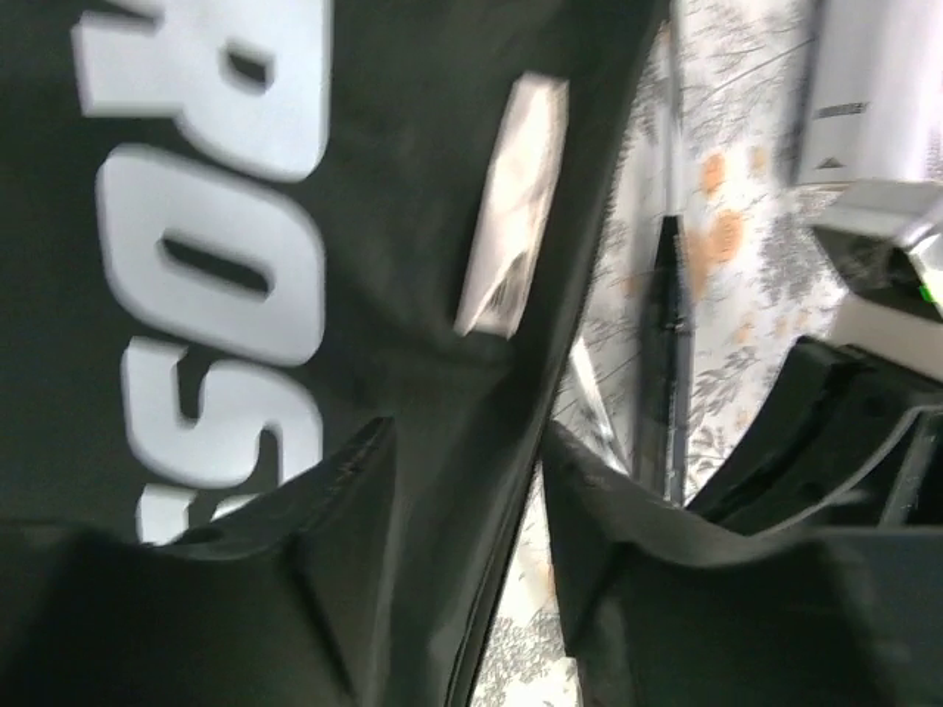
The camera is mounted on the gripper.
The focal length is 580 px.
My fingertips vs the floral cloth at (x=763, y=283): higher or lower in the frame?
lower
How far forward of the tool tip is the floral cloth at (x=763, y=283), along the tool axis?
0.192 m
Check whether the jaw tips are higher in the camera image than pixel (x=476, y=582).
yes
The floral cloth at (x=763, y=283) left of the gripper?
no
